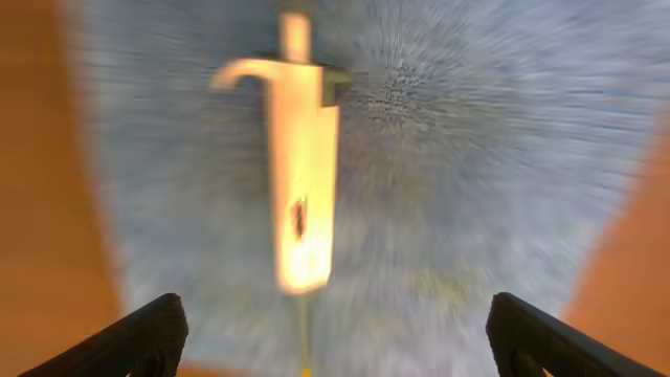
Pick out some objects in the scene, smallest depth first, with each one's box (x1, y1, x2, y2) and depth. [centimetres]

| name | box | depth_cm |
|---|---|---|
| yellow plastic tool | [211, 10, 342, 377] | 14.8 |
| gray cloth | [73, 0, 670, 377] | 16.9 |

